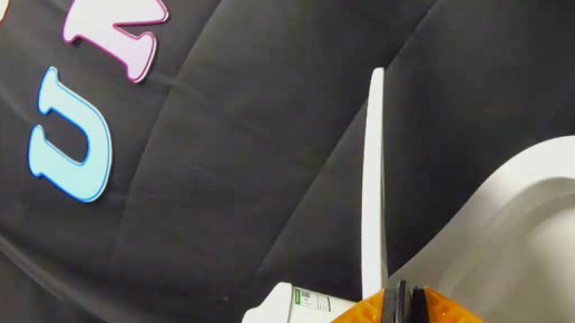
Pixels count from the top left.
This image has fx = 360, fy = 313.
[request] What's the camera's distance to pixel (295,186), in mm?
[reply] That's 744mm.
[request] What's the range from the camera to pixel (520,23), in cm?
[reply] That's 55.4cm.
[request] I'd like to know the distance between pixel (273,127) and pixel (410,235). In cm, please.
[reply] 39.5cm
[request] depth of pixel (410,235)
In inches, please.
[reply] 29.6in, roughly.
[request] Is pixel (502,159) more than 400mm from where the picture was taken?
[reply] yes
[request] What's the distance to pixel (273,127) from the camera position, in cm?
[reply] About 70.7cm.
